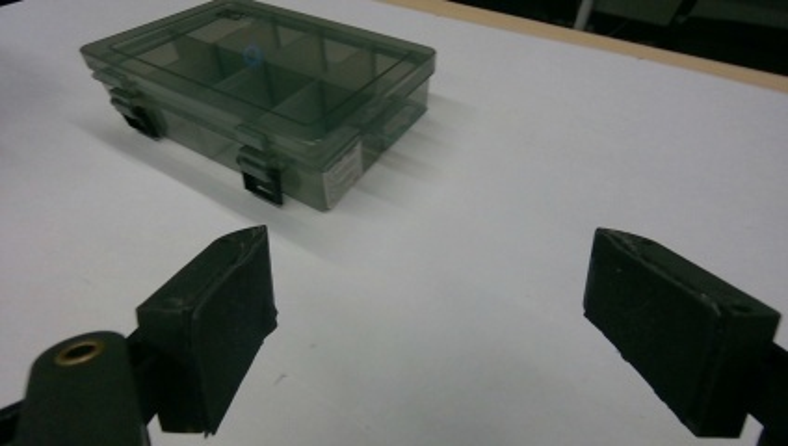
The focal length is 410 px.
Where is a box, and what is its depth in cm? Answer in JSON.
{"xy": [272, 114], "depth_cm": 21.1}
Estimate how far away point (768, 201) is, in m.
0.24
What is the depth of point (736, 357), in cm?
6.4
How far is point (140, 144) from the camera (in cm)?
27.6
